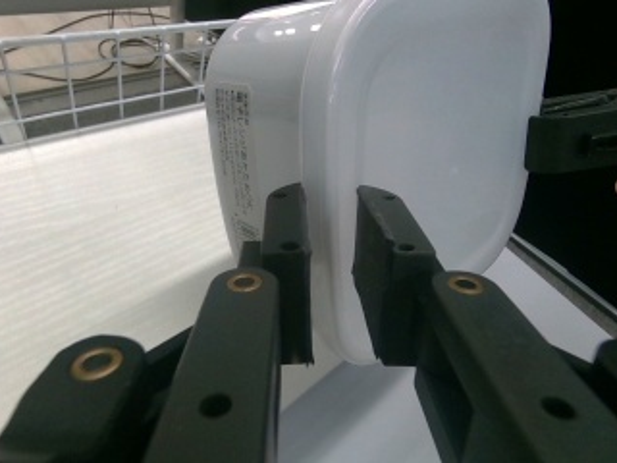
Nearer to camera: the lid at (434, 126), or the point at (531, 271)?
The lid at (434, 126).
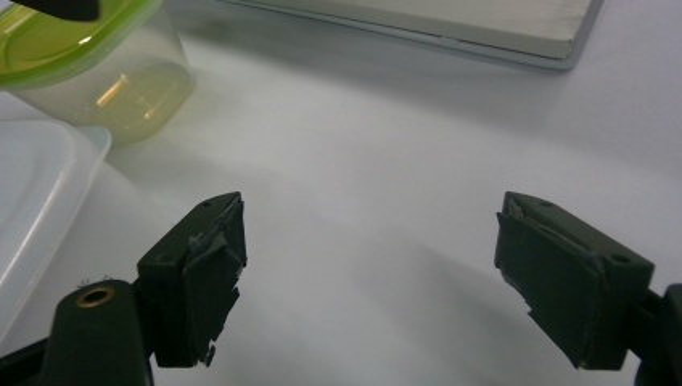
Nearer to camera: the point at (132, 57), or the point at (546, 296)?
The point at (546, 296).
